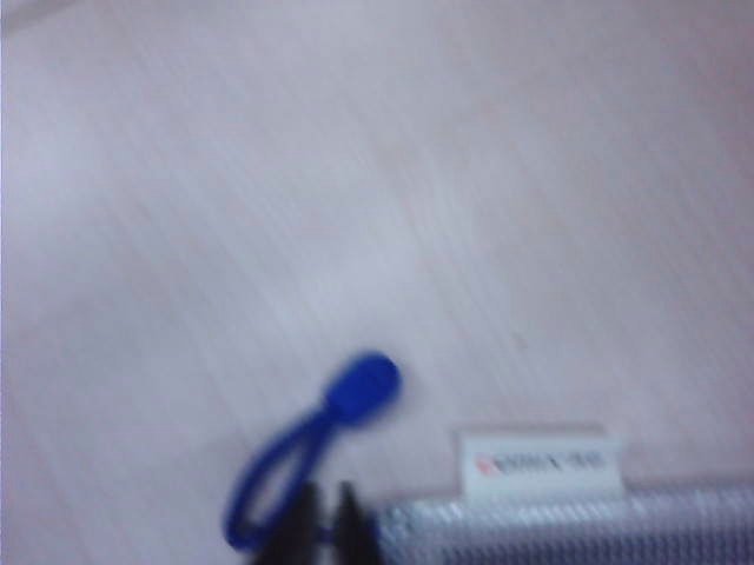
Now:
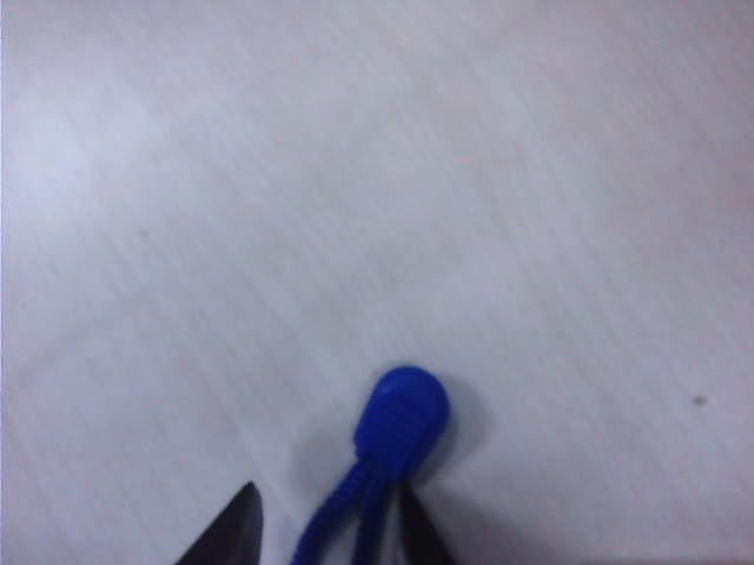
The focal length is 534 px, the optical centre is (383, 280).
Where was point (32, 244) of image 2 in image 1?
[35, 211]
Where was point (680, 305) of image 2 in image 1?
[506, 284]
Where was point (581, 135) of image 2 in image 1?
[456, 177]
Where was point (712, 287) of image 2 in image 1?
[524, 274]
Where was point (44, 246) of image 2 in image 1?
[46, 213]
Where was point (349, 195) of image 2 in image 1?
[304, 198]
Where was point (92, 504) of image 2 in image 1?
[68, 420]
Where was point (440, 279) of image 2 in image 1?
[362, 259]
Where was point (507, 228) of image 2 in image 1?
[408, 230]
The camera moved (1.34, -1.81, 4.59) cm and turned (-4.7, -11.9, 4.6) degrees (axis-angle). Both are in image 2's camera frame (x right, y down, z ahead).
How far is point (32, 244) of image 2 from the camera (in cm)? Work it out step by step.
Match in image 1: (35, 211)
Lens distortion: small
With the camera's turn undone = (35, 211) rotated by (4.7, 11.9, -4.6) degrees = (168, 197)
Parallax in x = 168 − 32 = 136 px
Pixels from centre = 168 − 383 = -215 px
Depth = (focal length × move right − pixels from centre × move ahead) / parallax = (534 × 1.34 − (-215) × 4.59) / 136 = (715.56 − (-986.85)) / 136 = 1702.41 / 136 = 12.5 cm
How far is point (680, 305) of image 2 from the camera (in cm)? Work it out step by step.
Match in image 1: (506, 284)
Lens distortion: small
With the camera's turn undone = (506, 284) rotated by (4.7, 11.9, -4.6) degrees = (629, 223)
Parallax in y = 223 − 305 = -82 px
Pixels from centre = 223 − 280 = -57 px
Depth = (focal length × move down − pixels from centre × move ahead) / parallax = (534 × (-1.81) − (-57) × 4.59) / (-82) = (-966.54 − (-261.63)) / (-82) = -704.91 / (-82) = 8.6 cm
